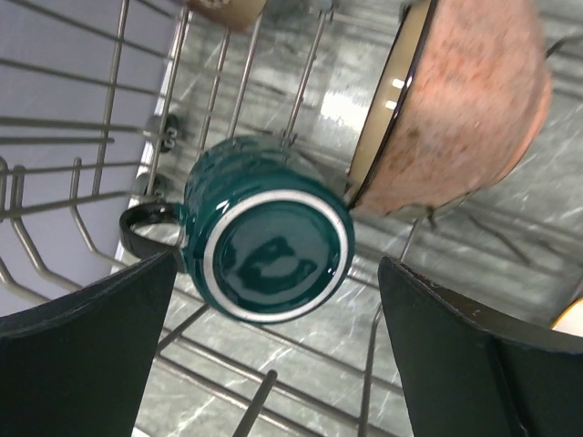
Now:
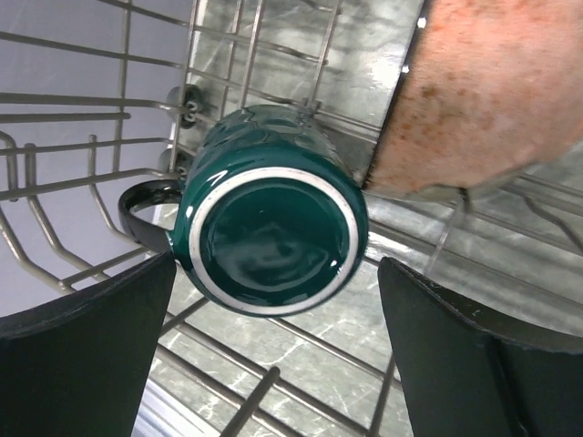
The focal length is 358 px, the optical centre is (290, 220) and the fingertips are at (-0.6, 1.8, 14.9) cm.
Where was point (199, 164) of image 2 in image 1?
[211, 187]
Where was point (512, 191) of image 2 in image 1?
[459, 211]
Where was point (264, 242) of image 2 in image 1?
[267, 255]
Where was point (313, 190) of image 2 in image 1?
[314, 210]
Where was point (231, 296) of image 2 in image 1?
[236, 304]
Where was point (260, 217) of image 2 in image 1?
[266, 234]
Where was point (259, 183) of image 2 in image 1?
[268, 204]
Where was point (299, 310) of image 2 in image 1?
[294, 316]
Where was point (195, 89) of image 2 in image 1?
[173, 117]
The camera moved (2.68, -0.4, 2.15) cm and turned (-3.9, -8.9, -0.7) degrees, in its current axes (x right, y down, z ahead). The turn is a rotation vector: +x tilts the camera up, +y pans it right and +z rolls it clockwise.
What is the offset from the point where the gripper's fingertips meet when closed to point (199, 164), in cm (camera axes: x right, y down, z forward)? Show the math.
Same point in image 1: (211, 187)
Lens distortion: small
Without the rotation = (211, 187) rotated by (3.9, 8.9, 0.7) degrees = (268, 163)
Shift in x = 268 − 199 = 69 px
Pixels from centre = 268 − 290 = -22 px
Depth = (focal length × move right − pixels from centre × move ahead) ÷ shift = (358 × 2.68 − (-22) × 2.15) ÷ 69 = (959.44 − (-47.3)) ÷ 69 = 1006.74 ÷ 69 = 14.6 cm
Right of the camera = (x − centre x) × depth ÷ focal length = (199 − 290) × 14.6 ÷ 358 = -3.7 cm
Down from the camera = (y − centre y) × depth ÷ focal length = (164 − 220) × 14.6 ÷ 358 = -2.3 cm
Offset = (right, down, depth) − fingertips = (-3.7, -2.3, 14.6) − (-0.6, 1.8, 14.9) = (-3.1, -4.1, -0.3) cm
Between the fingers? no
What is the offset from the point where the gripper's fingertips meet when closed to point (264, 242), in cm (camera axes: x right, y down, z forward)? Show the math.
Same point in image 1: (267, 255)
Lens distortion: small
Without the rotation = (267, 255) rotated by (3.9, 8.9, 0.7) degrees = (322, 231)
Shift in x = 322 − 264 = 58 px
Pixels from centre = 322 − 290 = 32 px
Depth = (focal length × move right − pixels from centre × move ahead) ÷ shift = (358 × 2.68 − 32 × 2.15) ÷ 58 = (959.44 − 68.8) ÷ 58 = 890.64 ÷ 58 = 15.4 cm
Right of the camera = (x − centre x) × depth ÷ focal length = (264 − 290) × 15.4 ÷ 358 = -1.1 cm
Down from the camera = (y − centre y) × depth ÷ focal length = (242 − 220) × 15.4 ÷ 358 = 0.9 cm
Offset = (right, down, depth) − fingertips = (-1.1, 0.9, 15.4) − (-0.6, 1.8, 14.9) = (-0.5, -0.9, 0.5) cm
Between the fingers? maybe
